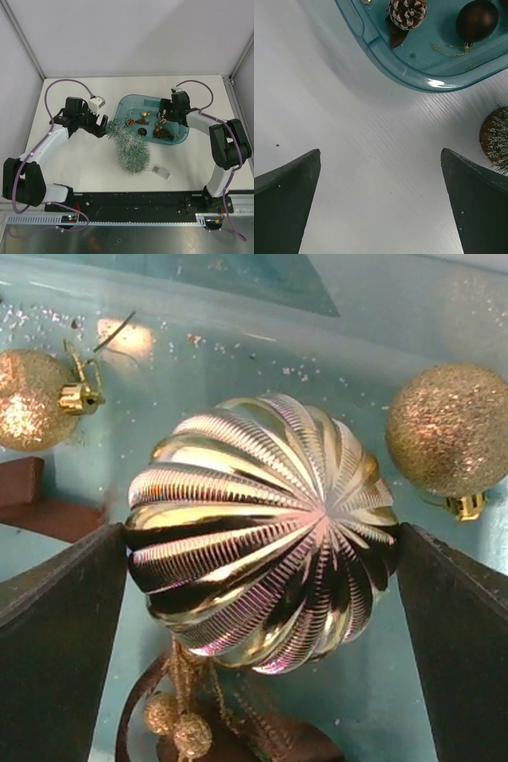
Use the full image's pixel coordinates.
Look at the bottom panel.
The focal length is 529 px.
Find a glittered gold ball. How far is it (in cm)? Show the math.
Position in the image: (457, 432)
Endpoints: (414, 484), (501, 377)
Apparent size = √((501 − 414)² + (484 − 377)²) = 138 px
True size ≈ 3.6 cm
Distance from the camera = focal length × true size / apparent size = 529 × 3.6 / 138 = 13.8 cm
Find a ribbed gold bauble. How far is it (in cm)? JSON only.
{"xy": [259, 532], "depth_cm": 11.9}
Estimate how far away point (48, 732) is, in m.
0.096
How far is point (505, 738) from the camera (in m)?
0.082
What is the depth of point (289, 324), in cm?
18.2
